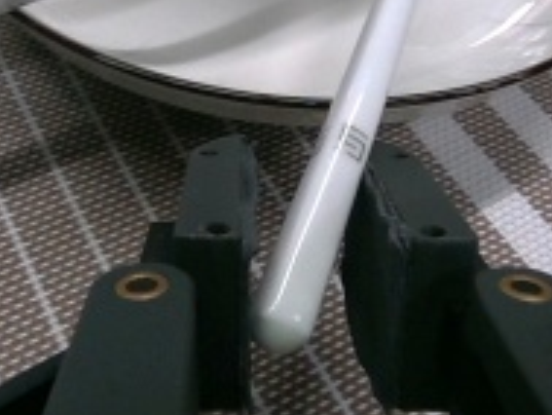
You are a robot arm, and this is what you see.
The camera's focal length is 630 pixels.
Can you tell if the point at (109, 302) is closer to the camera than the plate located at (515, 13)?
Yes.
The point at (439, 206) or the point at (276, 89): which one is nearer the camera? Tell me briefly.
Going with the point at (439, 206).
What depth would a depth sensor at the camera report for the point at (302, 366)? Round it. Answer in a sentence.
The depth is 11 cm.
